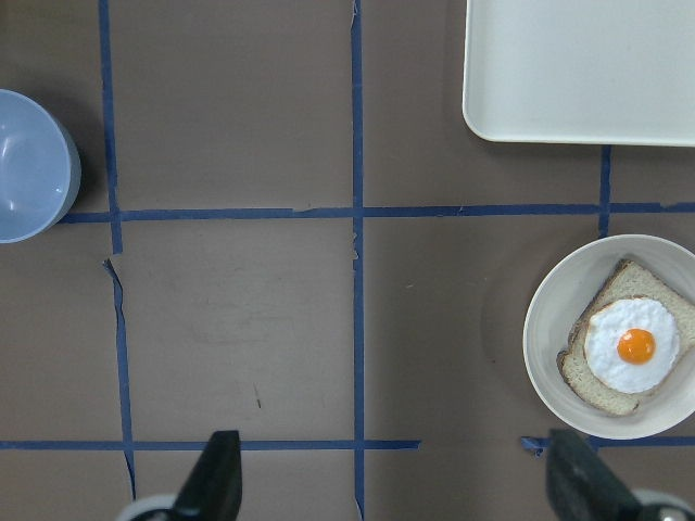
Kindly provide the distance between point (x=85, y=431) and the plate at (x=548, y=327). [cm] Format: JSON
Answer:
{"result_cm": 48.5}
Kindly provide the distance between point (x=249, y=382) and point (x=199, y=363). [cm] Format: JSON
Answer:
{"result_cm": 5.4}
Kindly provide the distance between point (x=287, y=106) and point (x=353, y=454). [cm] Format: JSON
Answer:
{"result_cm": 35.6}
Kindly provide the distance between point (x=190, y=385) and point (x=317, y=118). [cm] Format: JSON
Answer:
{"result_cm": 29.7}
